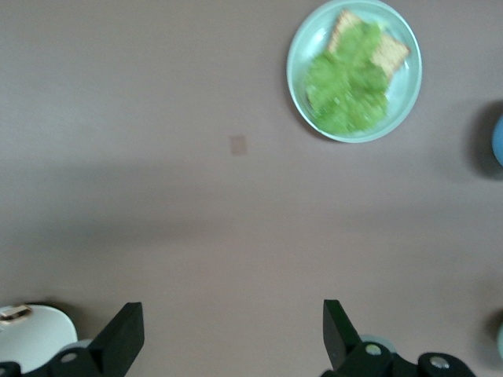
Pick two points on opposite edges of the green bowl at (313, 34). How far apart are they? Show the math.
True size ≈ 20.5 cm
Opposite edges: (287, 71), (421, 71)
Size in pixels = 421 - 287 = 134 px
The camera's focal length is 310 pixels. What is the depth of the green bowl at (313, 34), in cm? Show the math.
Distance from the camera = focal length * true size / size in pixels = 310 * 20.5 / 134 = 47.4 cm
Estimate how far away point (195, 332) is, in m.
0.522
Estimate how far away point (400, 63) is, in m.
0.443
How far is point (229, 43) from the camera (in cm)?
44.2
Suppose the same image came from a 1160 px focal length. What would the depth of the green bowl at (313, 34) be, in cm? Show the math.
Distance from the camera = focal length * true size / size in pixels = 1160 * 20.5 / 134 = 177.5 cm
